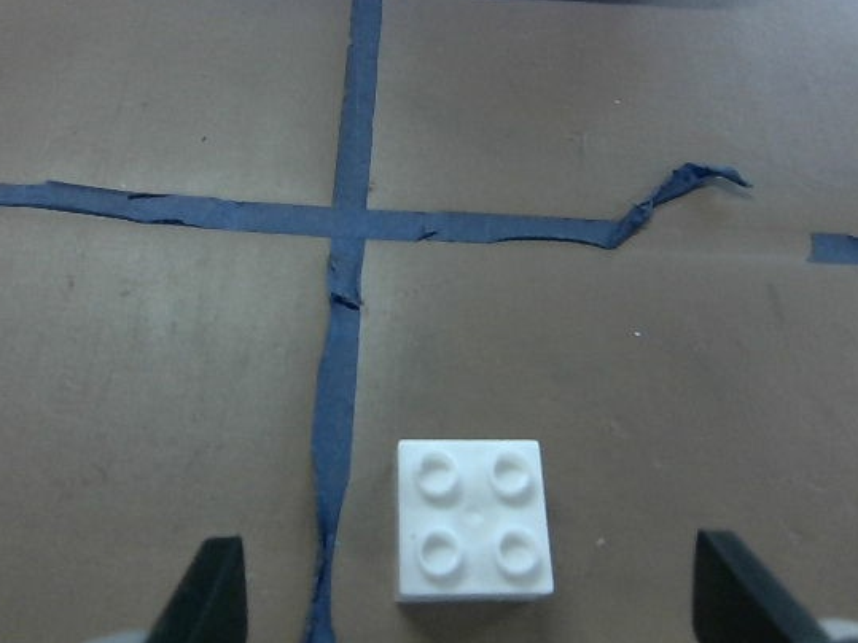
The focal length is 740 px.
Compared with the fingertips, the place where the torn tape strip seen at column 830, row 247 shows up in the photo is higher.
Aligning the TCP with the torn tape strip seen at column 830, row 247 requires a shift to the right.
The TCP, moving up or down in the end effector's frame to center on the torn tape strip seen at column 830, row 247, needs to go 2.5 in up.
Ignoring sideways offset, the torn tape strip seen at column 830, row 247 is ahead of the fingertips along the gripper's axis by 2.6 in.
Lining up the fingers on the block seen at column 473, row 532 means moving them 0.1 in to the right and 0.2 in up.
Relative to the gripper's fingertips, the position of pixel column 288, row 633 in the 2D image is lower.
